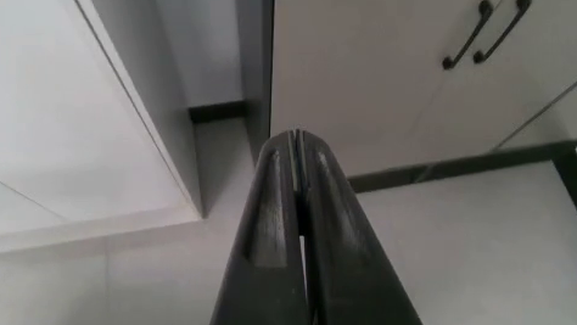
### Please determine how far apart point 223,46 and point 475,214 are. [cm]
85.4 cm

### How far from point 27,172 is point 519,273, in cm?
123.3 cm

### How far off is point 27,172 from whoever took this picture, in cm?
64.5 cm

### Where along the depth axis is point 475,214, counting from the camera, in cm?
118.8 cm

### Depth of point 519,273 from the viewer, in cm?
115.0 cm

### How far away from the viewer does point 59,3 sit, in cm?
37.1 cm

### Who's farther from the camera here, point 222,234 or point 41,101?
Point 222,234

